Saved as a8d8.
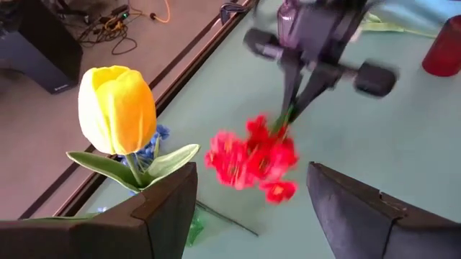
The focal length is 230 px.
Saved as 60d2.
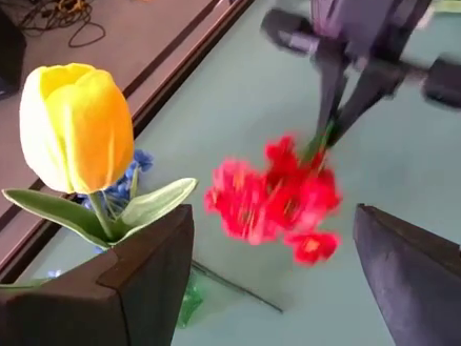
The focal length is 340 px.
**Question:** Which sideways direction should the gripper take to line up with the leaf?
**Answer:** left

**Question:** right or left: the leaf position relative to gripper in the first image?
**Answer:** left

